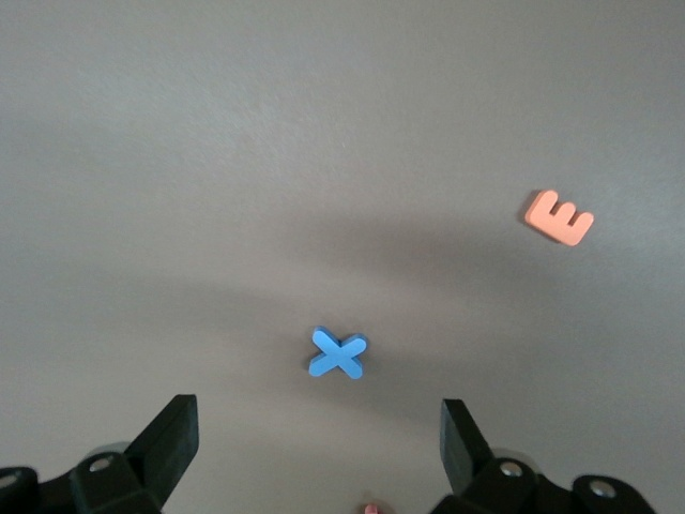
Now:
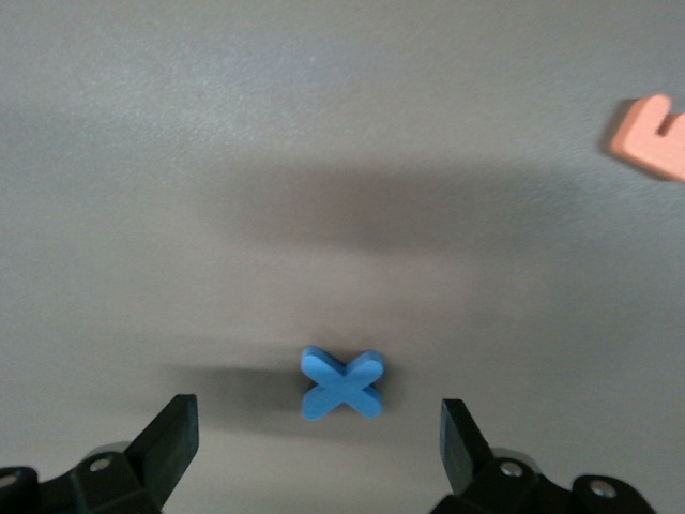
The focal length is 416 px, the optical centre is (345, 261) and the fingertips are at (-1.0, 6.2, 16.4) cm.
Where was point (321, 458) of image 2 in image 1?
[317, 405]
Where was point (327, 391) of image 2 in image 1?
[327, 357]
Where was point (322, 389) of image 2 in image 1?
[325, 355]
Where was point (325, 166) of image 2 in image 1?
[344, 210]
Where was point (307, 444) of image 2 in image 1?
[309, 394]
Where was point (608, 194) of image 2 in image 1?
[522, 247]
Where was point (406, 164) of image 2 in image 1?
[396, 215]
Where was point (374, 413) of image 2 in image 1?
[357, 375]
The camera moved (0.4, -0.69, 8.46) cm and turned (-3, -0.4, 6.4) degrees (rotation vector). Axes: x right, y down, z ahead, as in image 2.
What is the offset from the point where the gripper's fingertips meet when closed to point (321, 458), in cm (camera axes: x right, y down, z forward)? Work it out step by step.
Match in image 1: (317, 405)
Lens distortion: small
Without the rotation = (317, 405) rotated by (3, 0.4, -6.4) degrees = (335, 383)
Disparity in y = 383 - 458 = -75 px
Pixels from centre = 383 - 261 = 122 px
Depth = (focal length * move down - pixels from centre * move ahead) / disparity = (416 * (-0.69) - 122 * 8.46) / (-75) = (-287.04 - 1032.12) / (-75) = -1319.16 / (-75) = 17.6 cm
Right of the camera = (x - centre x) * depth / focal length = (321 - 345) * 17.6 / 416 = -1.0 cm
Down from the camera = (y - centre y) * depth / focal length = (458 - 261) * 17.6 / 416 = 8.3 cm
Offset = (right, down, depth) - fingertips = (-1.0, 8.3, 17.6) - (-1.0, 6.2, 16.4) = (0.0, 2.1, 1.2) cm
Would closing now pinch that exact spot? no
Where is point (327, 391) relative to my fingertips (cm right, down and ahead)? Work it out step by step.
Match in image 1: (327, 357)
Lens distortion: small
Without the rotation = (327, 357) rotated by (3, 0.4, -6.4) degrees = (340, 336)
Disparity in y = 336 - 391 = -55 px
Pixels from centre = 336 - 261 = 75 px
Depth = (focal length * move down - pixels from centre * move ahead) / disparity = (416 * (-0.69) - 75 * 8.46) / (-55) = (-287.04 - 634.5) / (-55) = -921.54 / (-55) = 16.8 cm
Right of the camera = (x - centre x) * depth / focal length = (327 - 345) * 16.8 / 416 = -0.7 cm
Down from the camera = (y - centre y) * depth / focal length = (391 - 261) * 16.8 / 416 = 5.2 cm
Offset = (right, down, depth) - fingertips = (-0.7, 5.2, 16.8) - (-1.0, 6.2, 16.4) = (0.3, -1.0, 0.4) cm
Would closing now pinch that exact spot? yes
